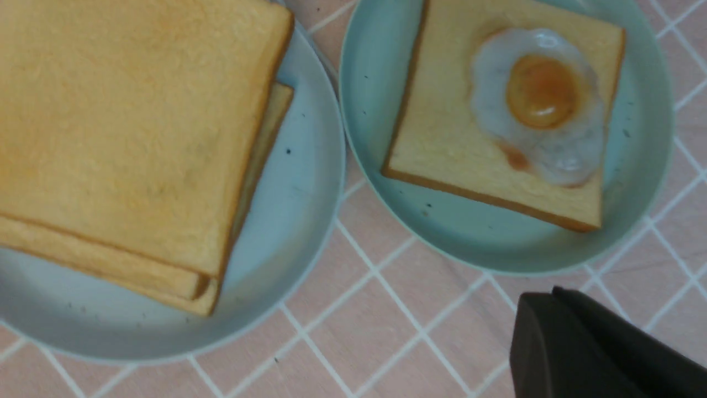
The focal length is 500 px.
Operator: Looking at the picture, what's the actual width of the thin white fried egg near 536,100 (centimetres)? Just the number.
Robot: 8.8
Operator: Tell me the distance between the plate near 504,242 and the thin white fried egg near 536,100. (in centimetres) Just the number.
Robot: 8.0
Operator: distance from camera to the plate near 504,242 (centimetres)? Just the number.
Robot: 28.5
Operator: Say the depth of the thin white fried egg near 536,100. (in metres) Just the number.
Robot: 0.270
